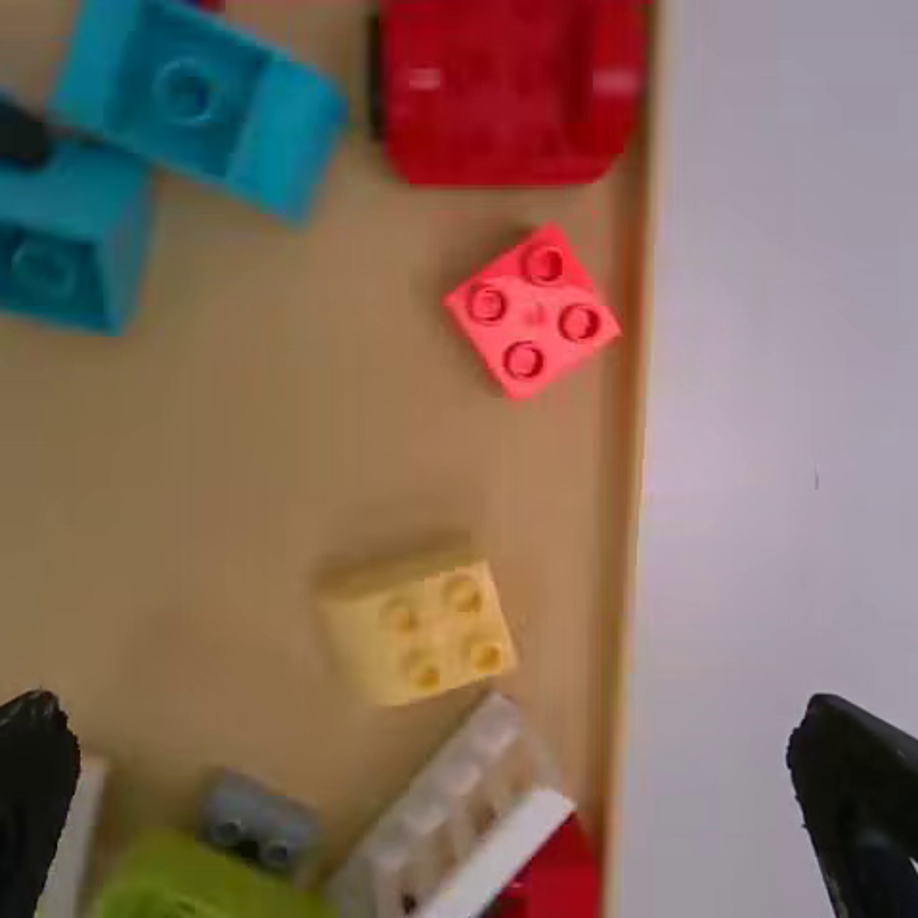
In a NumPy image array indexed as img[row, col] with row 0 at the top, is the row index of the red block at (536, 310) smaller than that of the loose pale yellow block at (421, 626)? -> yes
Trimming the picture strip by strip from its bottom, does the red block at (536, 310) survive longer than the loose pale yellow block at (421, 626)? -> yes
